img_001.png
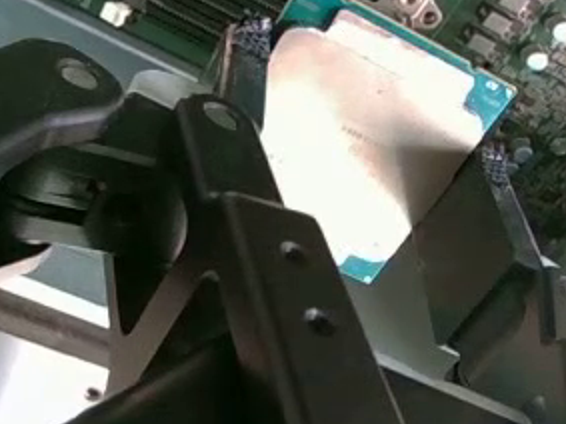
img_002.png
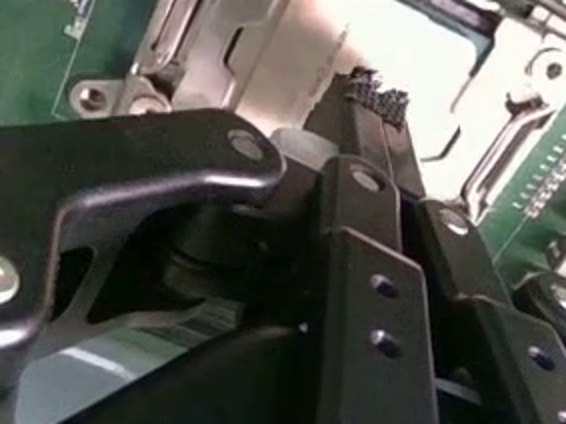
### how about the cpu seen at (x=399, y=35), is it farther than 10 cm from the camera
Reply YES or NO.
YES.

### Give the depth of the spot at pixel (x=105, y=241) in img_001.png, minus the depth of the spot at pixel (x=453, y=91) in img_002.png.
-4.8 cm.

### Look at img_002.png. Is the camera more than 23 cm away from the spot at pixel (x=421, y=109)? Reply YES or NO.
NO.

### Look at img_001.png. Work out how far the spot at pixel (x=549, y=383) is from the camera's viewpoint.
~10.0 cm.

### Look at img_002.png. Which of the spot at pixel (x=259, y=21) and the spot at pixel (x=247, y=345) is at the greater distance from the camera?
The spot at pixel (x=259, y=21).

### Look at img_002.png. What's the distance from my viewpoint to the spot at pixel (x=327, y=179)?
~11.9 cm.

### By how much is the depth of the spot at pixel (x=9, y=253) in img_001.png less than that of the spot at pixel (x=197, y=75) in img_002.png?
5.5 cm.

